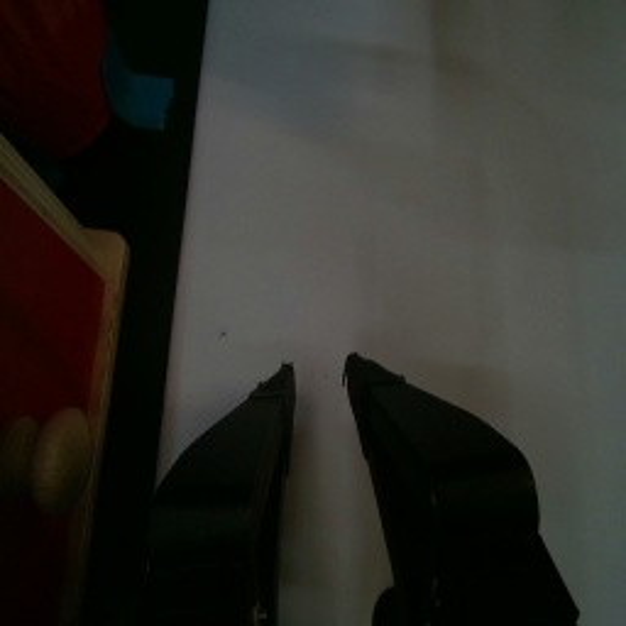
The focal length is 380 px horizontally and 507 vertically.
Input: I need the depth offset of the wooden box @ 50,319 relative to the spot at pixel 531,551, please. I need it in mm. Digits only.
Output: 55
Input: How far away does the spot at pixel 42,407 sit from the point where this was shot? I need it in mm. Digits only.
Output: 121
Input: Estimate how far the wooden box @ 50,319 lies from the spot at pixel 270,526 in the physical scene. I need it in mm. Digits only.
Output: 89
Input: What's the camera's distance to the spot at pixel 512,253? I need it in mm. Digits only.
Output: 190
